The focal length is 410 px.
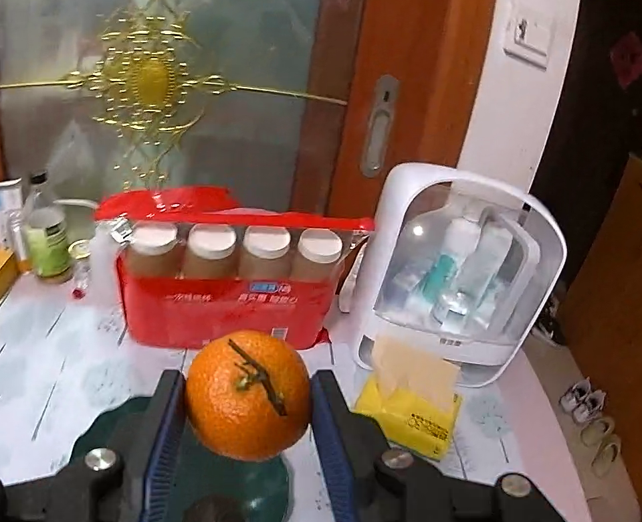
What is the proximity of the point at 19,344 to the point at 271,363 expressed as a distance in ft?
1.828

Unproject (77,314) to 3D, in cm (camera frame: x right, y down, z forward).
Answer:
(-37.7, 8.3, 55.1)

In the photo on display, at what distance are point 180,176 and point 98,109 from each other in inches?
7.12

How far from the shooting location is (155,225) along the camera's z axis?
442 millimetres

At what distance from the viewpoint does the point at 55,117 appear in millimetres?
548

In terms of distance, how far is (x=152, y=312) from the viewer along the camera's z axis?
487 mm

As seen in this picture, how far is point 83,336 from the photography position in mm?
519

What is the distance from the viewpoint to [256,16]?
0.516 metres

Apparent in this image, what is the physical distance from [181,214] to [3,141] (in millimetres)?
447

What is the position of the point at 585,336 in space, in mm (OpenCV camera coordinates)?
(1492, 389, 1899)

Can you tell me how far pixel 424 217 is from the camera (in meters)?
0.522

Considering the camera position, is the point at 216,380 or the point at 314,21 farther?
the point at 314,21

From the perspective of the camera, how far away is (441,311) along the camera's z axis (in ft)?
1.755

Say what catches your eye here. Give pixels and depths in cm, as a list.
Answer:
- stem (259, 373): 10.9 cm

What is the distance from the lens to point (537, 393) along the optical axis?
2.025ft

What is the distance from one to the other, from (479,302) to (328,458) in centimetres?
49.8

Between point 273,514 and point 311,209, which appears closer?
point 273,514

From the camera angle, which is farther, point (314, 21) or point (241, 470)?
point (314, 21)
